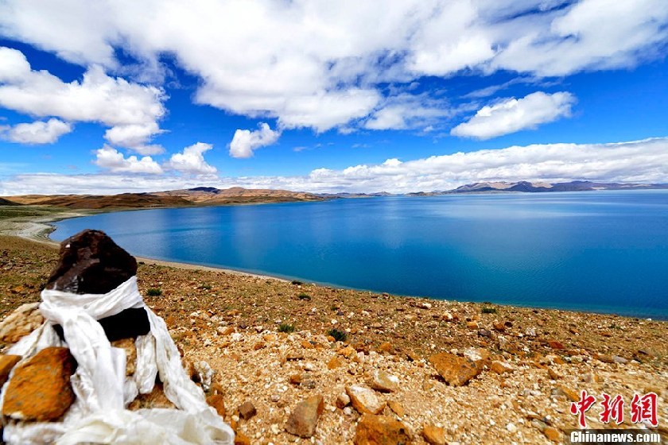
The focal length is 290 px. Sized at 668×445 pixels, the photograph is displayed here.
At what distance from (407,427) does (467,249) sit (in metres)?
38.1

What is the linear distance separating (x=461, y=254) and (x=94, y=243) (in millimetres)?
37867

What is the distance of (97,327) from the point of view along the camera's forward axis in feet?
14.0

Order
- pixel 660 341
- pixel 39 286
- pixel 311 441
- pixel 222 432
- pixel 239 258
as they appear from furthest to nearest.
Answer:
pixel 239 258, pixel 39 286, pixel 660 341, pixel 311 441, pixel 222 432

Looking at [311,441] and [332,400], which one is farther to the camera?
[332,400]

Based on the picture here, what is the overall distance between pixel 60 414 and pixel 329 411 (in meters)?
4.28

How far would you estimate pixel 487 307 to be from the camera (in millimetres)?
14195

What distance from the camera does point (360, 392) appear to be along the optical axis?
6.19 m

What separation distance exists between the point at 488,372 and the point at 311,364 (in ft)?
15.7

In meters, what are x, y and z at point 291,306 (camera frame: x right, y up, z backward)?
(-2.02, -3.98, -13.54)

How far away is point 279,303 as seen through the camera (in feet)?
45.2

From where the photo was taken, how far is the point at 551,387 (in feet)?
22.6

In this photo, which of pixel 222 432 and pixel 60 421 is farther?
pixel 222 432

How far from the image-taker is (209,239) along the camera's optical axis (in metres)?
58.1

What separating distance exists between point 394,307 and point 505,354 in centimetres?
546

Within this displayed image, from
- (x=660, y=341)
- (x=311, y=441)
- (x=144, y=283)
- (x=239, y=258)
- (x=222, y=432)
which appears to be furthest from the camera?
(x=239, y=258)

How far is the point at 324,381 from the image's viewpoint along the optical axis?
22.6 ft

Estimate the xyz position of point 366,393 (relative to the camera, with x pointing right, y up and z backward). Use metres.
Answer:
(0.69, -3.70, -6.16)

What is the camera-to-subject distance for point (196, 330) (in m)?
10.1

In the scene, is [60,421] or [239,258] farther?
[239,258]

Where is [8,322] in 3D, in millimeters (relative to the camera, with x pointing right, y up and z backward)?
(-5357, -1642, -4695)

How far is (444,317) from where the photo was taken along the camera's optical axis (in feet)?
39.9

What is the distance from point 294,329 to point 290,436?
17.9ft
